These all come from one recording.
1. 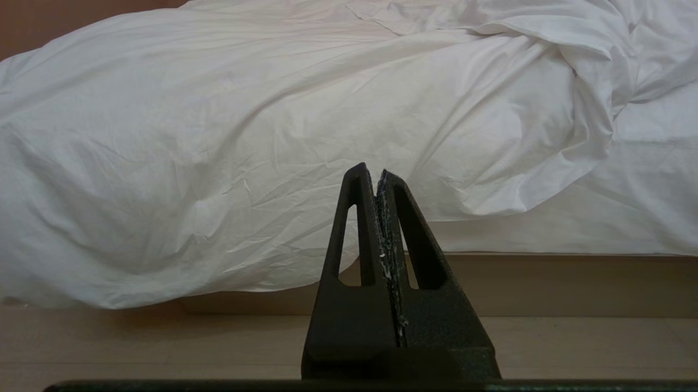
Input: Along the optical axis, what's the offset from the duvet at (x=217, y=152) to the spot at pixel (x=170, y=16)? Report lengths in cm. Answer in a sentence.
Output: The camera's distance to the spot at pixel (x=170, y=16) is greater than its distance to the duvet at (x=217, y=152) by 23.1 cm.
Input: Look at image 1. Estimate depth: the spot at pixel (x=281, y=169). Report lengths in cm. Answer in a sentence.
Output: By my estimate, the spot at pixel (x=281, y=169) is 47.0 cm from the camera.
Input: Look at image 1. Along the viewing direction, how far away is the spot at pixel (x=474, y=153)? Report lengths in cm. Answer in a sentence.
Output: Along the camera's viewing axis, the spot at pixel (x=474, y=153) is 48.0 cm out.
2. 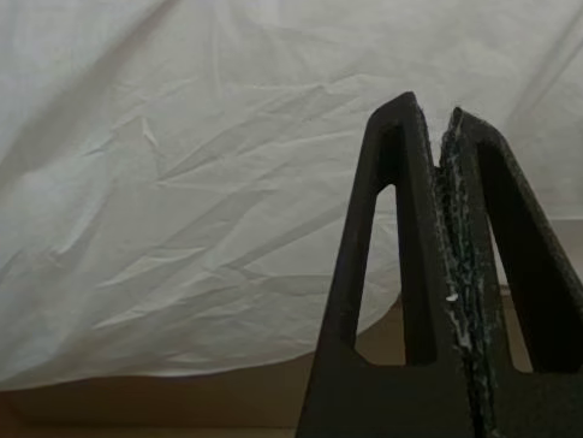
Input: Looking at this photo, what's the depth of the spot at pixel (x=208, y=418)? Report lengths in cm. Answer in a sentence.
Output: From the lens, the spot at pixel (x=208, y=418) is about 88.8 cm away.
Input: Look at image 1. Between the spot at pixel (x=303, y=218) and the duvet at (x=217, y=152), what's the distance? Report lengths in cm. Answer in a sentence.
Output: A string stretched from the spot at pixel (x=303, y=218) to the duvet at (x=217, y=152) would measure 14.6 cm.
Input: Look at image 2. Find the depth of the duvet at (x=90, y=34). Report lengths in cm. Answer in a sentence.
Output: Seen from the camera, the duvet at (x=90, y=34) lies at a depth of 48.0 cm.
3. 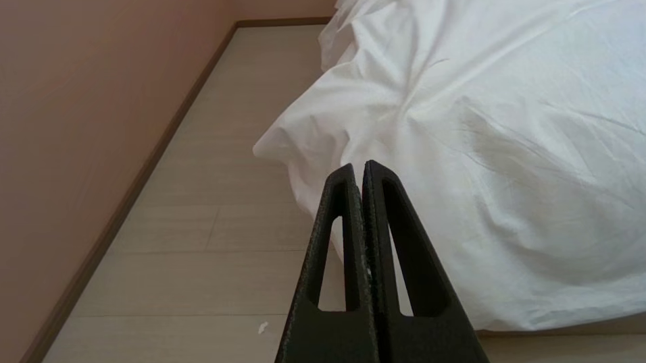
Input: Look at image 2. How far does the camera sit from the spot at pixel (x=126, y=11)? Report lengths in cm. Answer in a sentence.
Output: The spot at pixel (x=126, y=11) appears at a camera distance of 47.5 cm.
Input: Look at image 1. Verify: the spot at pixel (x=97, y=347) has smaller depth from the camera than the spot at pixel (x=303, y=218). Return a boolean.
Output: false
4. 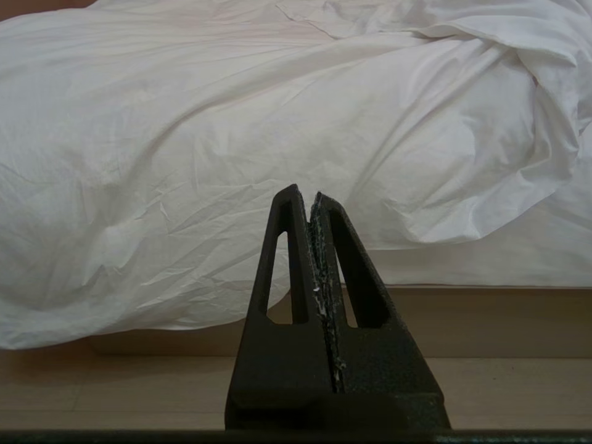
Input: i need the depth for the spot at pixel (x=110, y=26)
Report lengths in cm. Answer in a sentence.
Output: The depth of the spot at pixel (x=110, y=26) is 70.3 cm.
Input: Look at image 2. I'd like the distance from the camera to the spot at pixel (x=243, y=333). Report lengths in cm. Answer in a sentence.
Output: The spot at pixel (x=243, y=333) lies at roughly 54.7 cm from the camera.
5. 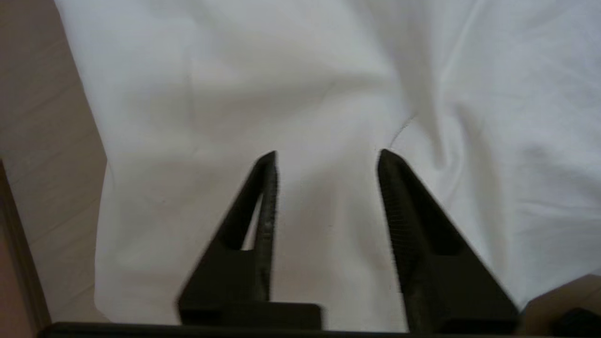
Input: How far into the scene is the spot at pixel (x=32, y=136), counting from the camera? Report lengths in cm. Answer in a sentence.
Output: Measured from the camera, the spot at pixel (x=32, y=136) is 89.8 cm away.
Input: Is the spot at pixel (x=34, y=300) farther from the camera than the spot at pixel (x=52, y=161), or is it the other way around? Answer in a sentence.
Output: Of the two, the spot at pixel (x=34, y=300) and the spot at pixel (x=52, y=161), the farther is the spot at pixel (x=52, y=161).
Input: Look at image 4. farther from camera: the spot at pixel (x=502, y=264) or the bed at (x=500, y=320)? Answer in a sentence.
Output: Measured from the camera, the farther of the spot at pixel (x=502, y=264) and the bed at (x=500, y=320) is the bed at (x=500, y=320).
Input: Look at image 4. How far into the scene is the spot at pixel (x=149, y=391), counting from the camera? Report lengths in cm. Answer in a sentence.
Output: The spot at pixel (x=149, y=391) is at a depth of 79.7 cm.
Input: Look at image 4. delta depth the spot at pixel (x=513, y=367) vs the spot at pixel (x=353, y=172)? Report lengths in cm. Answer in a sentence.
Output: Taking the spot at pixel (x=353, y=172) as the reference, the spot at pixel (x=513, y=367) is farther away by 44.1 cm.
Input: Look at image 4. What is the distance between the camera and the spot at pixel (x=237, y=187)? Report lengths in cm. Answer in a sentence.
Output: The range from the camera to the spot at pixel (x=237, y=187) is 46.2 cm.
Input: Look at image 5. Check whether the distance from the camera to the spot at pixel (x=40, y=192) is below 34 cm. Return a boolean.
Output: false
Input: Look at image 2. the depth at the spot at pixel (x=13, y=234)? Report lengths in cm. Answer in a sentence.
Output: The spot at pixel (x=13, y=234) sits 53.3 cm from the camera.
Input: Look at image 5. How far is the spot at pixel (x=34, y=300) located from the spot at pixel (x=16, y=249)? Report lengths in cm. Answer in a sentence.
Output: The 3D distance between the spot at pixel (x=34, y=300) and the spot at pixel (x=16, y=249) comes to 14.6 cm.
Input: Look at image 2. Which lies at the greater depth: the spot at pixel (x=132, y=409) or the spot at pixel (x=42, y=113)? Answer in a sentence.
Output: Of the spot at pixel (x=132, y=409) and the spot at pixel (x=42, y=113), the one with the larger depth is the spot at pixel (x=132, y=409).
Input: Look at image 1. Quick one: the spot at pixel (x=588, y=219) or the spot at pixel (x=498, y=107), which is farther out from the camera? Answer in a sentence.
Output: Looking at the spot at pixel (x=498, y=107) and the spot at pixel (x=588, y=219), the one further back is the spot at pixel (x=588, y=219).
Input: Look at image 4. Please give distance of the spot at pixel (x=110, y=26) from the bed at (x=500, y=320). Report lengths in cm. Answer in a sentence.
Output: The spot at pixel (x=110, y=26) and the bed at (x=500, y=320) are 94.8 cm apart.
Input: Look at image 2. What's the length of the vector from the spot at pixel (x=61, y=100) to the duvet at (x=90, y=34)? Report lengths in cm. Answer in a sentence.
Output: The Euclidean distance from the spot at pixel (x=61, y=100) to the duvet at (x=90, y=34) measures 4.5 cm.
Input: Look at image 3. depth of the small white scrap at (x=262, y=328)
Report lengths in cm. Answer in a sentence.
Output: In camera coordinates, the small white scrap at (x=262, y=328) has a depth of 90.6 cm.
